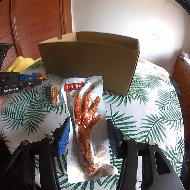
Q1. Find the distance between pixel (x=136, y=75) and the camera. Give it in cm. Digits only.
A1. 30.3

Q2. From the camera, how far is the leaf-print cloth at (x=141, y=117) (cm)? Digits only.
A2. 18.0

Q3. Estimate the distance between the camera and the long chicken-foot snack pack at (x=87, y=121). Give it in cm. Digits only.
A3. 11.7

